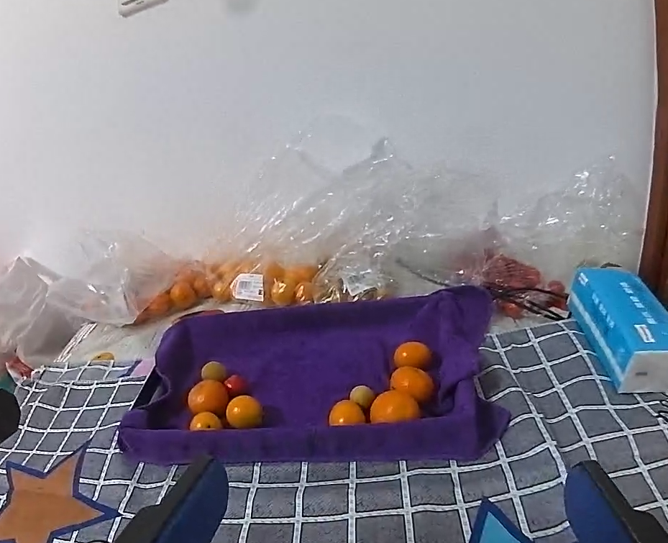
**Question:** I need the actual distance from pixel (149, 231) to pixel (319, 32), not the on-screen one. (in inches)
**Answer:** 16.8 in.

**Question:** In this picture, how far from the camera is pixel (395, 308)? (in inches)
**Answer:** 20.5 in.

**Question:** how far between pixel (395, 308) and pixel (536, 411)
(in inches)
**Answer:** 8.4 in.

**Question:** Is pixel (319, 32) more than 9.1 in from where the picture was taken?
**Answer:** Yes.

